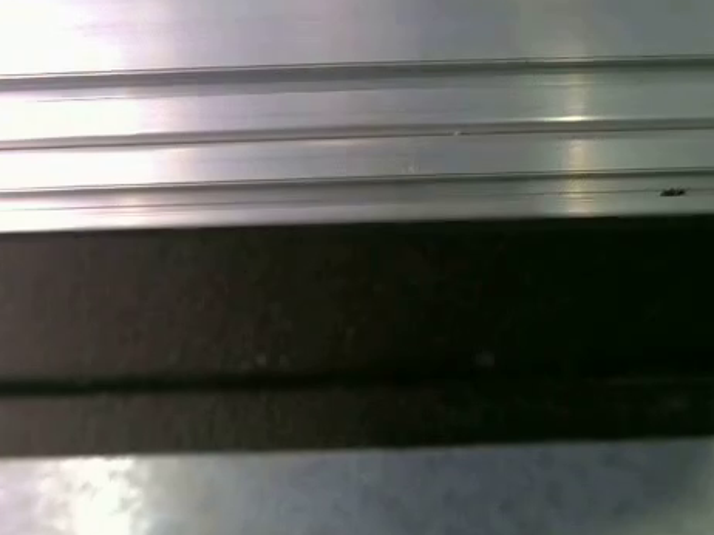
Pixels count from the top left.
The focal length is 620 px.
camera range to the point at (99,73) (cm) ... 21.2
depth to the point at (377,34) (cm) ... 21.1
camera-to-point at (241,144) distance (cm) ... 21.4
